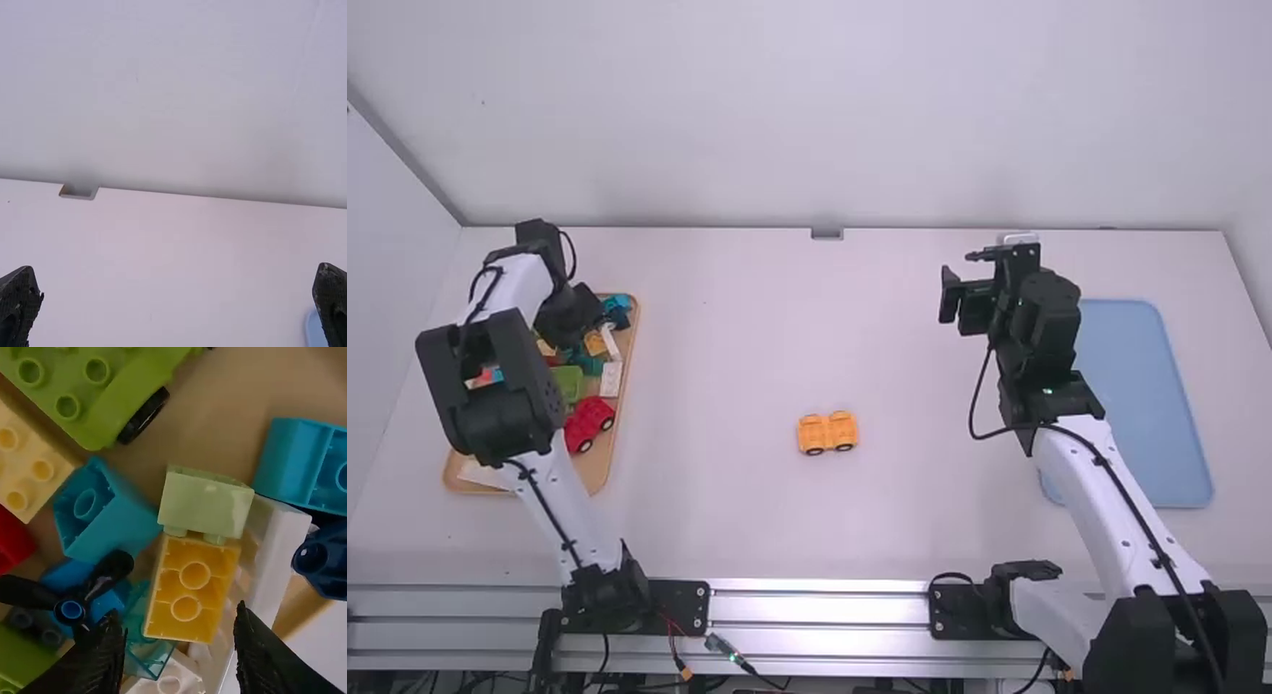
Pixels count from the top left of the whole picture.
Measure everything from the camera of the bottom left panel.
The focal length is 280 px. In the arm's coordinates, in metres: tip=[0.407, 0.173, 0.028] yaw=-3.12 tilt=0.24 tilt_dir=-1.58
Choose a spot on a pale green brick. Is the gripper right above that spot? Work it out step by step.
Pale green brick: at (206, 502)
Where the gripper would land: (173, 599)
Gap right in the picture ≈ 0.012 m
Gap up in the picture ≈ 0.040 m
Picture right, in the arm's axes = (cos(yaw), sin(yaw)) = (cos(-3.12), sin(-3.12)) = (-1.000, -0.022)
Picture up, in the arm's axes = (-sin(yaw), cos(yaw)) = (0.022, -1.000)
Move = gap right × picture right + gap up × picture up = 0.012 × (-1.000, -0.022) + 0.040 × (0.022, -1.000) = (-0.011, -0.040) m
Goal = tip + move = (0.407, 0.173) + (-0.011, -0.040) = (0.396, 0.133) m
Length of the move = √((-0.011)² + (-0.040)²) = 0.041 m
Lined up (within 0.02 m)? 0.041 ≥ 0.02, so no
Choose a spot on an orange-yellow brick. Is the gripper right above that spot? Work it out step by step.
Orange-yellow brick: at (186, 611)
Where the gripper would land: (173, 599)
Gap right in the picture ≈ 0.005 m
Gap up in the picture ≈ -0.006 m
Picture right, in the arm's axes = (cos(yaw), sin(yaw)) = (cos(-3.12), sin(-3.12)) = (-1.000, -0.022)
Picture up, in the arm's axes = (-sin(yaw), cos(yaw)) = (0.022, -1.000)
Move = gap right × picture right + gap up × picture up = 0.005 × (-1.000, -0.022) + (-0.006) × (0.022, -1.000) = (-0.005, 0.006) m
Goal = tip + move = (0.407, 0.173) + (-0.005, 0.006) = (0.402, 0.179) m
Length of the move = √((-0.005)² + 0.006²) = 0.008 m
Lined up (within 0.02 m)? 0.008 < 0.02, so yes
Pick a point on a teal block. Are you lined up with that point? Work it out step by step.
Teal block: at (101, 510)
Where the gripper would land: (173, 599)
Gap right in the picture ≈ -0.027 m
Gap up in the picture ≈ 0.036 m
Picture right, in the arm's axes = (cos(yaw), sin(yaw)) = (cos(-3.12), sin(-3.12)) = (-1.000, -0.022)
Picture up, in the arm's axes = (-sin(yaw), cos(yaw)) = (0.022, -1.000)
Move = gap right × picture right + gap up × picture up = -0.027 × (-1.000, -0.022) + 0.036 × (0.022, -1.000) = (0.028, -0.035) m
Goal = tip + move = (0.407, 0.173) + (0.028, -0.035) = (0.435, 0.138) m
Length of the move = √(0.028² + (-0.035)²) = 0.045 m
Lined up (within 0.02 m)? 0.045 ≥ 0.02, so no
